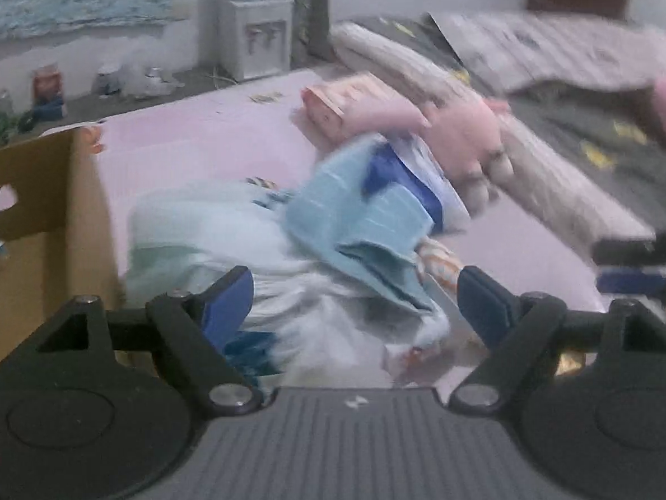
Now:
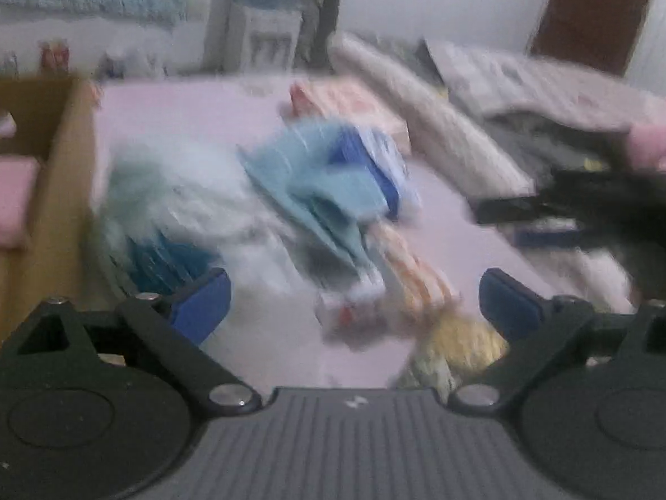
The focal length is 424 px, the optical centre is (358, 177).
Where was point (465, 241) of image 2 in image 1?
[513, 241]
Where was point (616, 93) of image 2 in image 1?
[631, 44]
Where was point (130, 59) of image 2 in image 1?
[125, 73]
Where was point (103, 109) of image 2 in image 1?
[107, 147]
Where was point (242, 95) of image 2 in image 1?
[251, 108]
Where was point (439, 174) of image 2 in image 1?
hidden
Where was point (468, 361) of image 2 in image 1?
hidden
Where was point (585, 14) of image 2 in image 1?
out of view
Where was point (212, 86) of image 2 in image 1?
[217, 102]
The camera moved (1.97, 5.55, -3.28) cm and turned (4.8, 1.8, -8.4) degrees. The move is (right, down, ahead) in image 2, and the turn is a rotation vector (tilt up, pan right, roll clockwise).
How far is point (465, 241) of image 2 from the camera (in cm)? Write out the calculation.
Same point in image 1: (513, 241)
Lens distortion: too large to triangulate
Estimated depth ≈ 45.1 cm
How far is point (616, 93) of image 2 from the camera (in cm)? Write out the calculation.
Same point in image 1: (631, 44)
Lens distortion: too large to triangulate
Estimated depth ≈ 89.8 cm
